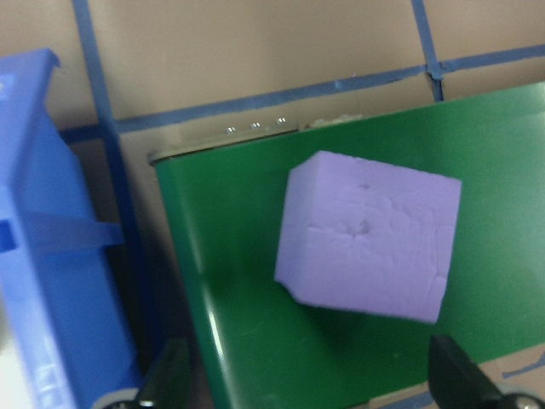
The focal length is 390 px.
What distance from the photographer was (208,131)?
0.907 feet

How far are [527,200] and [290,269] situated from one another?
0.489 ft

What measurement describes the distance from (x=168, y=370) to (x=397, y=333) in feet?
0.457

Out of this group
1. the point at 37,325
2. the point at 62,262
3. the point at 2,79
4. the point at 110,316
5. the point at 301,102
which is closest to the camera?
the point at 37,325

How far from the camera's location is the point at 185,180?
0.667ft

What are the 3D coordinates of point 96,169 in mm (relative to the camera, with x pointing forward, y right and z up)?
(265, -121, 24)

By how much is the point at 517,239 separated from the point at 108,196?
0.255m

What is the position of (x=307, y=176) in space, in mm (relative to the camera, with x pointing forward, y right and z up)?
(182, 15, 13)

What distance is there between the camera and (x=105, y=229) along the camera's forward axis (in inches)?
8.79

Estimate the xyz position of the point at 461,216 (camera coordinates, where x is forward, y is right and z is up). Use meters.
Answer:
(0.222, 0.105, -0.007)

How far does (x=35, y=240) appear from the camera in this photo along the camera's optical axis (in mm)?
133

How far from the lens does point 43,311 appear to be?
0.420 ft

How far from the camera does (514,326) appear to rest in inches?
8.75

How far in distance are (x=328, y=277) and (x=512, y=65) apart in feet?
0.850

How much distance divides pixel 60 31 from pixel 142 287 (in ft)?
0.598

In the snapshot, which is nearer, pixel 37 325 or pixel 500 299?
pixel 37 325

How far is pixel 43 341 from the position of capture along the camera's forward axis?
4.99 inches

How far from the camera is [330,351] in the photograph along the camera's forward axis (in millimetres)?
210

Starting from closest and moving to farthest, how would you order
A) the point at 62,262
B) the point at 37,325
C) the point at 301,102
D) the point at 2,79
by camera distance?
1. the point at 37,325
2. the point at 62,262
3. the point at 2,79
4. the point at 301,102

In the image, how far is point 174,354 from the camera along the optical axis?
0.418 ft

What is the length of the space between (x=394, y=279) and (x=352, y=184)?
45mm

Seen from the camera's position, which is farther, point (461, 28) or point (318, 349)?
point (461, 28)

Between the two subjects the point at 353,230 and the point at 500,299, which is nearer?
the point at 353,230
